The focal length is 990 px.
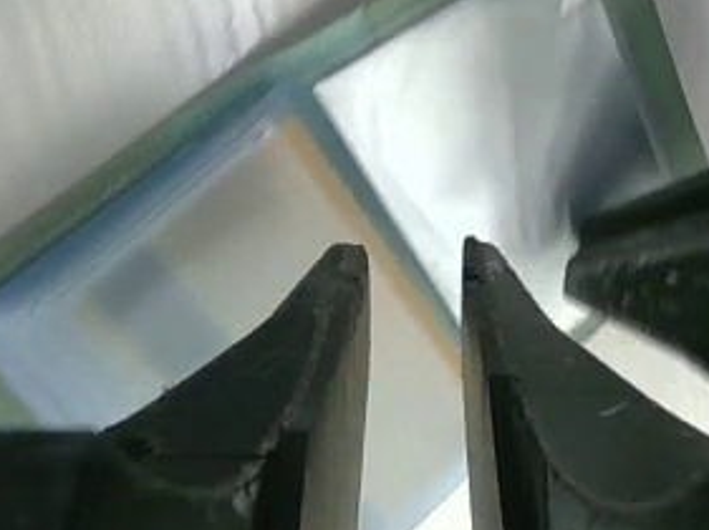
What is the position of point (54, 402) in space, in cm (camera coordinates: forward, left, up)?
(19.2, 5.6, -2.5)

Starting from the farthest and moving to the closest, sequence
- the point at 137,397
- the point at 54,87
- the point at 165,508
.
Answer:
1. the point at 137,397
2. the point at 54,87
3. the point at 165,508

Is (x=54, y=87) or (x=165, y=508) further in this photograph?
(x=54, y=87)

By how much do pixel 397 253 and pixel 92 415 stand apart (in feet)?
0.219

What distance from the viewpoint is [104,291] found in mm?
188

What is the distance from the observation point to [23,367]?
0.615ft

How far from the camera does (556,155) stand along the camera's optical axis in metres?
0.222

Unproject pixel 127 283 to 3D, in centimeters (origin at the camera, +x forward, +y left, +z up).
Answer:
(18.9, 4.2, -0.3)

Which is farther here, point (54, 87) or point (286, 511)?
point (54, 87)

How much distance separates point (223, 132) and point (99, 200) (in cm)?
2.6

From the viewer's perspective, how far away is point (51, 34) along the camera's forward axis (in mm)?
170

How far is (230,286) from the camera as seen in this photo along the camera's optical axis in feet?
0.641

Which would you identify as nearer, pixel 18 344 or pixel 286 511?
pixel 286 511

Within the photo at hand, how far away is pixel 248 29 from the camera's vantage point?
184 mm

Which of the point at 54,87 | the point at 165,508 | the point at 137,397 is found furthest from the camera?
the point at 137,397

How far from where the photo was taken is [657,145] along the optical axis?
234 millimetres

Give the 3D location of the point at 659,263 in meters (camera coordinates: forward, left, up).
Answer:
(0.191, -0.060, 0.000)

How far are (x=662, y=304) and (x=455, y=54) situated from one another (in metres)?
0.067

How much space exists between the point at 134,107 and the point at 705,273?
11.2 centimetres

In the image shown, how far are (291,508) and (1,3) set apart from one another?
0.427 feet

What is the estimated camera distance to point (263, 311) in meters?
0.199

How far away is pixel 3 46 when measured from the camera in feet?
0.550

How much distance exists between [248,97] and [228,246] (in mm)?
29
